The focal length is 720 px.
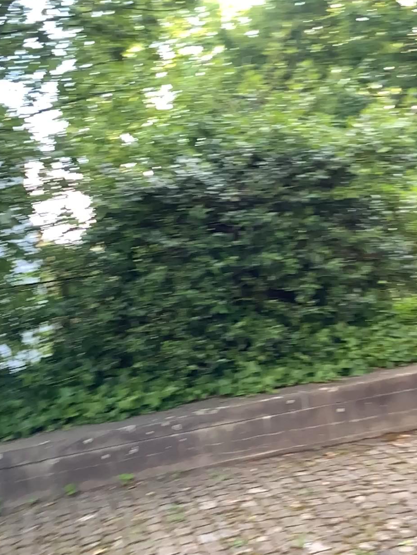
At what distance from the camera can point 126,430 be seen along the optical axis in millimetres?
4418

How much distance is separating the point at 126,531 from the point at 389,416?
6.52ft

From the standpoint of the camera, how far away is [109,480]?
169 inches

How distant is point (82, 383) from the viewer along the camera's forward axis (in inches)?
186

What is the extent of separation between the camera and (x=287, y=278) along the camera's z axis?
15.9ft

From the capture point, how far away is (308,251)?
4.89 meters

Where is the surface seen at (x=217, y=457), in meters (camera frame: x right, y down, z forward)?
(0.06, 1.12, 4.43)

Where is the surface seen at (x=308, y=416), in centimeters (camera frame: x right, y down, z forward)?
(65, 91, 468)

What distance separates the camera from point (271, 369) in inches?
194

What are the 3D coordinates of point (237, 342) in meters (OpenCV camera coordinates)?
(0.20, 0.44, 4.84)

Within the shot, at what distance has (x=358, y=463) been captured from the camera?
415cm

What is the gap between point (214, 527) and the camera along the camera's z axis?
3444 millimetres

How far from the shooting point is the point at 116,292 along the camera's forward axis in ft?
15.3
